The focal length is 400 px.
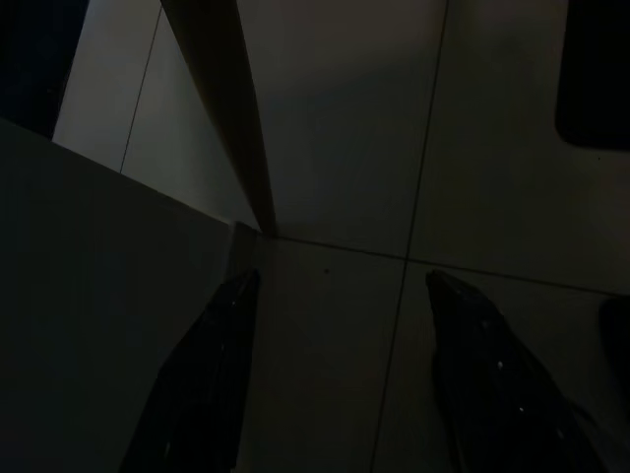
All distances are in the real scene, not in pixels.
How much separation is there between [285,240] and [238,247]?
8.6 cm

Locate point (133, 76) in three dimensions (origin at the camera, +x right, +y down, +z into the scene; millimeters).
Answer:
(-377, -336, 809)

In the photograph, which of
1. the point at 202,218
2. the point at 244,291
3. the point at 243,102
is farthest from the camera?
the point at 202,218

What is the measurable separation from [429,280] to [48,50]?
41.62 inches

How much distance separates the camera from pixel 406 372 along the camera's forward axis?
611 mm

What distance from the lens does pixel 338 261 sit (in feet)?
2.148

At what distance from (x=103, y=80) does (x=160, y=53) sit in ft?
0.456

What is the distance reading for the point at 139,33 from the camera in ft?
2.685

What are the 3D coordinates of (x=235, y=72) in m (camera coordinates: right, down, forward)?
(-0.059, -0.123, 0.291)

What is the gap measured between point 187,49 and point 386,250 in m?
0.456

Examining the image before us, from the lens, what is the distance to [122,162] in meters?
0.790

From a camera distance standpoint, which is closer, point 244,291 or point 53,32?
point 244,291

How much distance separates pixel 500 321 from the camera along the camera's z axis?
8.2 centimetres

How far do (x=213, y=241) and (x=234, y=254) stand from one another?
0.067m

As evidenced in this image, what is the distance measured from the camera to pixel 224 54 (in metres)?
0.271

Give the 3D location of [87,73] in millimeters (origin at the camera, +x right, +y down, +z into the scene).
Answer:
(-491, -355, 837)

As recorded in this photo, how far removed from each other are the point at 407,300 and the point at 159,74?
655mm

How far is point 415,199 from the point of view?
2.125 ft

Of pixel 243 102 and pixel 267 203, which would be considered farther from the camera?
pixel 267 203

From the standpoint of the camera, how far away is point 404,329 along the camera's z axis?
621 mm

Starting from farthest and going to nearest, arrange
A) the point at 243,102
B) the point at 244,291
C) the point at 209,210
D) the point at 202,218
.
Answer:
the point at 209,210 > the point at 202,218 > the point at 243,102 > the point at 244,291

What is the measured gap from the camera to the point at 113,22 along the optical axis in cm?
83.6
